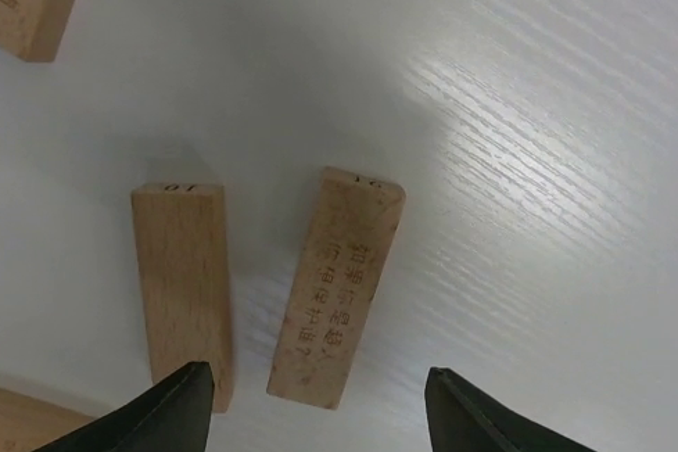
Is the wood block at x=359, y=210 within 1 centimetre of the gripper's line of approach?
nope
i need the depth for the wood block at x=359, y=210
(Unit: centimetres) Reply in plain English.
The depth of the wood block at x=359, y=210 is 15.4 centimetres.
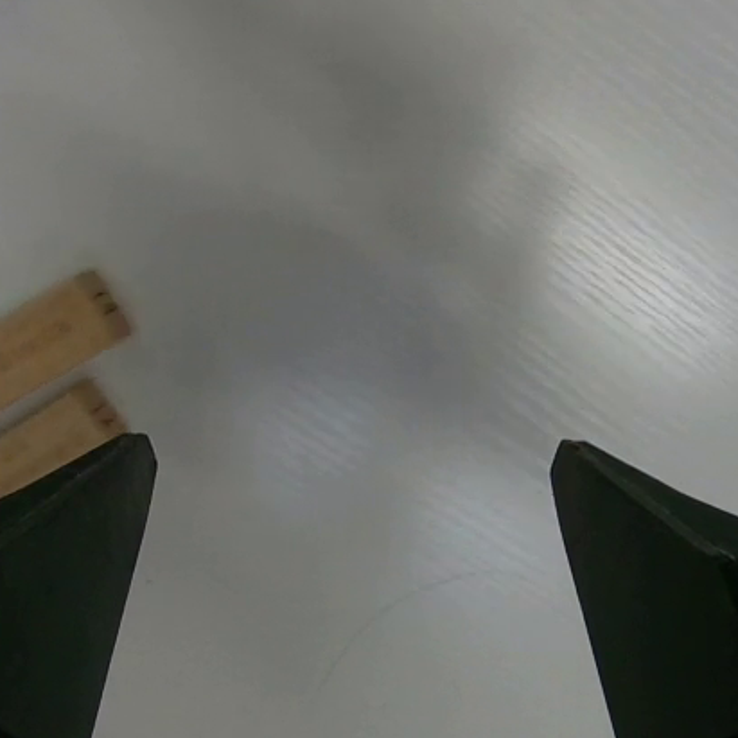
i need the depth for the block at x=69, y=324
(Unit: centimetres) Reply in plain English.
The depth of the block at x=69, y=324 is 22.3 centimetres.
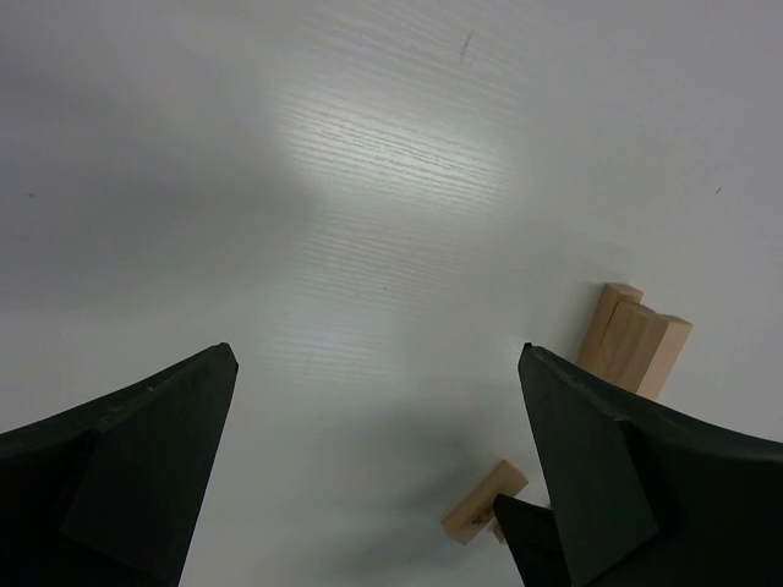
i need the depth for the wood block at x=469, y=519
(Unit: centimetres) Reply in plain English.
The depth of the wood block at x=469, y=519 is 37.8 centimetres.
